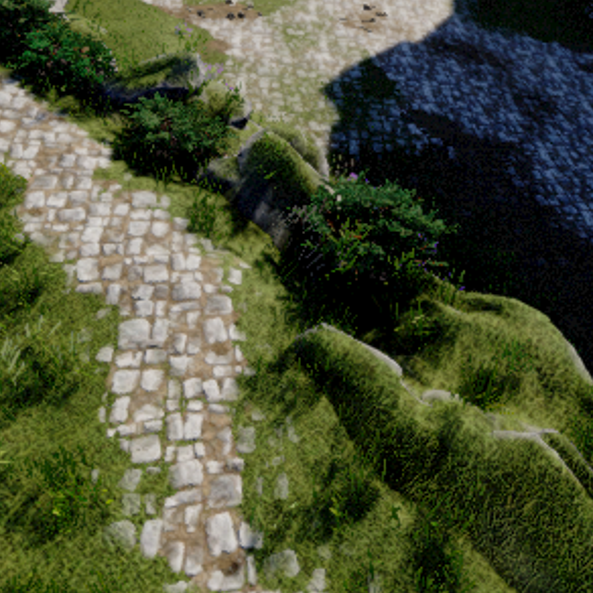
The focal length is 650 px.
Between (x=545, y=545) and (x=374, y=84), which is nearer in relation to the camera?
(x=545, y=545)

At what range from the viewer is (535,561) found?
7.50 metres

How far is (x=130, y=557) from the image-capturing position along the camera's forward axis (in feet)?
24.4

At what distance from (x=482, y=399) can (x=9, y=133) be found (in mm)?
9303

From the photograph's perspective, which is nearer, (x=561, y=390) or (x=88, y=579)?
(x=88, y=579)

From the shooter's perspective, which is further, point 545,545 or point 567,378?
point 567,378

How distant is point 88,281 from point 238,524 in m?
4.16

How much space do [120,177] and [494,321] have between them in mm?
6752

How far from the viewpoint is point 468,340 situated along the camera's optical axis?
9.63 meters

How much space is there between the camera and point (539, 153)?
17.5 meters

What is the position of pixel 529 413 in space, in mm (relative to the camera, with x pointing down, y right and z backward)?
(1511, 3131, -8762)

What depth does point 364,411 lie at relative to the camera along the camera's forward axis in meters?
8.58

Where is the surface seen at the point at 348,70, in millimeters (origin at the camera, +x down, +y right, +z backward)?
(-6946, 1605, -18972)

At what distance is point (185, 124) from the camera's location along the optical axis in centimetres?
1207

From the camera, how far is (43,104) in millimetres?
12647

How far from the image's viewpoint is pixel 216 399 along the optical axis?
874 cm

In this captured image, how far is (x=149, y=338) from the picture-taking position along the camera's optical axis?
9.27m

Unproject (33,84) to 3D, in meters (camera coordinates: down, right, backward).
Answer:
(-4.31, -5.23, -13.04)

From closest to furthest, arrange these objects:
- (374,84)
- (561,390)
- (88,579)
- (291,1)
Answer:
(88,579)
(561,390)
(374,84)
(291,1)

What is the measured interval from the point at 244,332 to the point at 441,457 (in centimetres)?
319

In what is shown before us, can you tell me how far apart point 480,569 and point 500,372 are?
2.66m

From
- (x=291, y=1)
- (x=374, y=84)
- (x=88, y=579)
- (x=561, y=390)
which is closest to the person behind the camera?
(x=88, y=579)

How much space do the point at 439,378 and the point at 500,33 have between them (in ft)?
59.7
